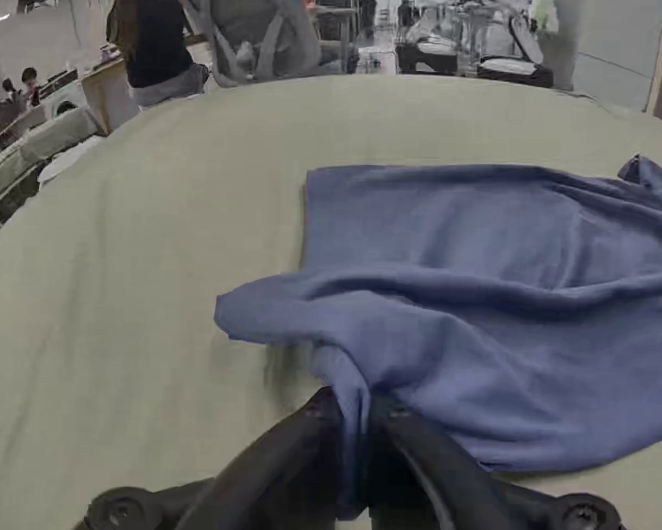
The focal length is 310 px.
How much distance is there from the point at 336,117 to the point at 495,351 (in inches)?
19.68

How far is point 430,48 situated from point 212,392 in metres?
3.736

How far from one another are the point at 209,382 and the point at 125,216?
29.9cm

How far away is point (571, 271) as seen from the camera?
0.655 ft

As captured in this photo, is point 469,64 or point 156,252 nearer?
point 156,252

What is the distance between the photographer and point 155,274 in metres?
0.266

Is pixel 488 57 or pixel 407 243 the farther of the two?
pixel 488 57

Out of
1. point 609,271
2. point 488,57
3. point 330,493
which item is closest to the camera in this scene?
point 330,493

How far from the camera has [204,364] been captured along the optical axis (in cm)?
19.5

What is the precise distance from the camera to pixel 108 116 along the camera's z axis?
1749mm

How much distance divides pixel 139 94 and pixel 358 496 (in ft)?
5.613

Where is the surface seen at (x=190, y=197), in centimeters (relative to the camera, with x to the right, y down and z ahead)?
(-17.9, -8.4, 36.4)

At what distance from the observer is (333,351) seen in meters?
0.139

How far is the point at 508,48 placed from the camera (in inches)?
89.76

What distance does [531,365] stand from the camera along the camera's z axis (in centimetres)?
14.3

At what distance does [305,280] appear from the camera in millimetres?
192

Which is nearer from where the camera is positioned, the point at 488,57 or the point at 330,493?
the point at 330,493

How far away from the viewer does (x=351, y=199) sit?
30.7 cm

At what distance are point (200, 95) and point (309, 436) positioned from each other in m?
1.110

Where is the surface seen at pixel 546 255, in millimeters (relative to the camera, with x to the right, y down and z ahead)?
(178, -7, 216)

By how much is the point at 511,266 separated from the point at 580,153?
374 mm

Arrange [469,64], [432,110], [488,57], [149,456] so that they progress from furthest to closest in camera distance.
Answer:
[469,64], [488,57], [432,110], [149,456]

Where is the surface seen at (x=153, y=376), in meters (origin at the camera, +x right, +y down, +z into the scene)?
(-0.127, 0.079, 0.189)
